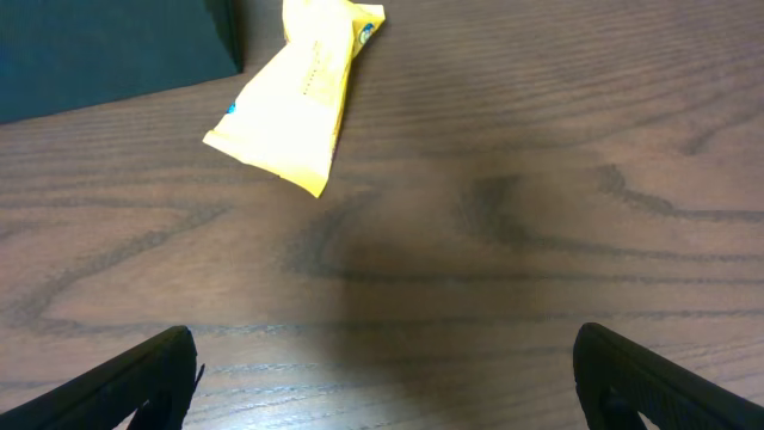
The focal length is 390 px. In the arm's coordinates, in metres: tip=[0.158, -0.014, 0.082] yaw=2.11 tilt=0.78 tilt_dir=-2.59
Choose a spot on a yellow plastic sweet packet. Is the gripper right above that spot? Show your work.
Yellow plastic sweet packet: pixel (277, 130)
Going straight down, the gripper lands at: (380, 356)
Error right in the picture: about -0.055 m
Error up in the picture: about 0.111 m
Picture right, in the arm's axes = (cos(yaw), sin(yaw)) = (cos(2.11), sin(2.11)) = (-0.513, 0.858)
Picture up, in the arm's axes = (-sin(yaw), cos(yaw)) = (-0.858, -0.513)
Move = error right * picture right + error up * picture up = -0.055 * (-0.513, 0.858) + 0.111 * (-0.858, -0.513) = (-0.067, -0.104) m
Target = tip + move = (0.158, -0.014) + (-0.067, -0.104) = (0.091, -0.118) m
Distance to move = sqrt((-0.067)^2 + (-0.104)^2) = 0.124 m
Lined up (within 0.02 m)? 0.124 >= 0.02, so no
